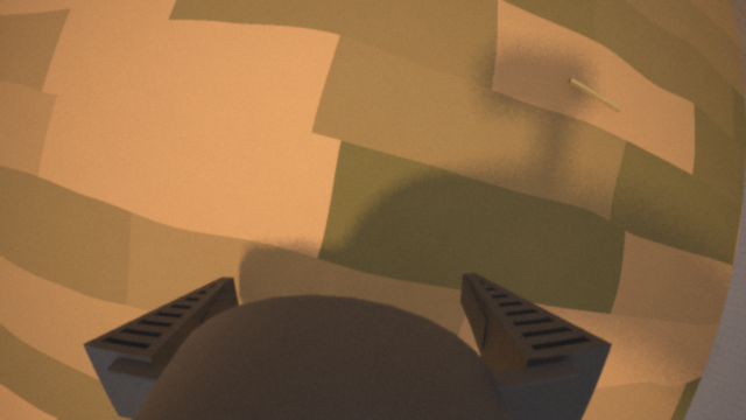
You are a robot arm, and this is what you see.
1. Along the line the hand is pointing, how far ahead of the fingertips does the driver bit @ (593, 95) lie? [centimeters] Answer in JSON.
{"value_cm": 4.2}
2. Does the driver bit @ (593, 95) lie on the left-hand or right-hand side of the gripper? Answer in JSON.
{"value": "right"}
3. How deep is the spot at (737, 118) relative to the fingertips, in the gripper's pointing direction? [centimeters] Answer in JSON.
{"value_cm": 6.3}
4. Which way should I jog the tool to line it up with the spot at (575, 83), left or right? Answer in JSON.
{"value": "right"}
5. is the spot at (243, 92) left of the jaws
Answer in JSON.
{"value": true}
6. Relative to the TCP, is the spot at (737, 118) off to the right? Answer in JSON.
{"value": true}
